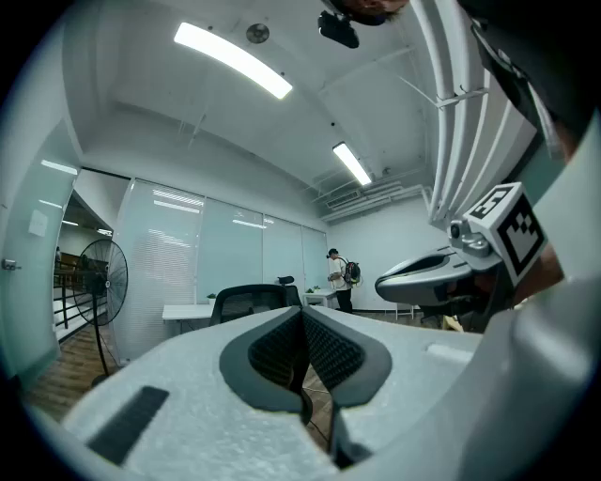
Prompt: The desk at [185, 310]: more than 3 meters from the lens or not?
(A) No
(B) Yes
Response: A

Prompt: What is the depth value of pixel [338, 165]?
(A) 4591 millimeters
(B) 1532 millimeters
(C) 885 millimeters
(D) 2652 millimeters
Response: D

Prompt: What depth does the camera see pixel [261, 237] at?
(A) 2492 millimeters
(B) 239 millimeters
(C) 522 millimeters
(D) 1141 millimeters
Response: A

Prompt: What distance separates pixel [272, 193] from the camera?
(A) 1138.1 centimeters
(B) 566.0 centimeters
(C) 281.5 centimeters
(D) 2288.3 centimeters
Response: C

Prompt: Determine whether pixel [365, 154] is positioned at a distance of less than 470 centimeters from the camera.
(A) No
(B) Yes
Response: B

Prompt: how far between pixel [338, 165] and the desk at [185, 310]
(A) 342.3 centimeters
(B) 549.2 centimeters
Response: A

